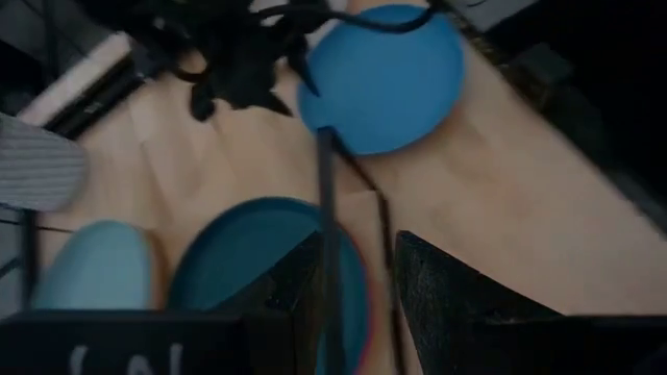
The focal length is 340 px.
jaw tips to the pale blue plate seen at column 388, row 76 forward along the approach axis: 345 millimetres
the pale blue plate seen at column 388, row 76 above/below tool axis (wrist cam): up by 46 millimetres
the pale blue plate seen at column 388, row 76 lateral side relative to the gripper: right
